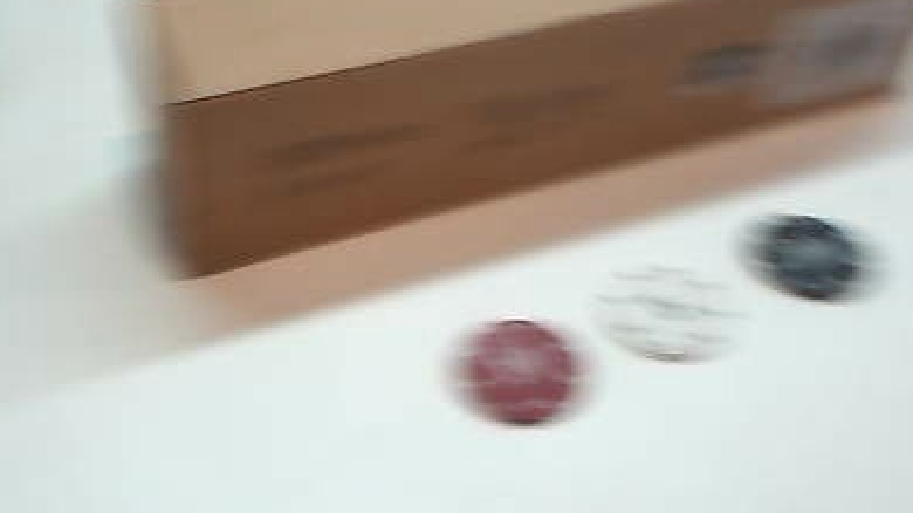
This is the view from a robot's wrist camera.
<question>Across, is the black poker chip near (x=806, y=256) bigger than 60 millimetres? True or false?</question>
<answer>False</answer>
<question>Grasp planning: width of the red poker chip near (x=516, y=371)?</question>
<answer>33 millimetres</answer>
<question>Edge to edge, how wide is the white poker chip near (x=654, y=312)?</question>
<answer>43 millimetres</answer>
